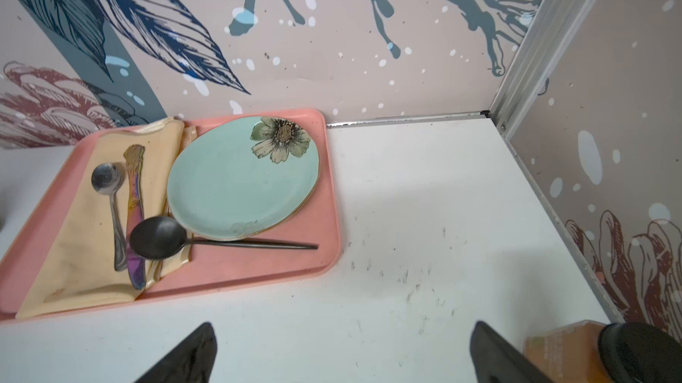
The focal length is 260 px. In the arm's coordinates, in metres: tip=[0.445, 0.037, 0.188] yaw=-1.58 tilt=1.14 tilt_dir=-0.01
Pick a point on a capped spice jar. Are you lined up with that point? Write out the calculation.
Capped spice jar: pixel (612, 366)
Where the gripper would land if lowered vertically: (345, 379)
Error right in the image ~ 0.159 m
Error up in the image ~ 0.000 m
Image right, in the arm's axes = (cos(yaw), sin(yaw)) = (cos(-1.58), sin(-1.58)) = (-0.009, -1.000)
Image up, in the arm's axes = (-sin(yaw), cos(yaw)) = (1.000, -0.009)
Move = error right * image right + error up * image up = 0.159 * (-0.009, -1.000) + 0.000 * (1.000, -0.009) = (-0.001, -0.159) m
Target = tip + move = (0.445, 0.037) + (-0.001, -0.159) = (0.444, -0.122) m
Length of the move = sqrt((-0.001)**2 + (-0.159)**2) = 0.159 m
Lined up (within 0.02 m)? 0.159 >= 0.02, so no
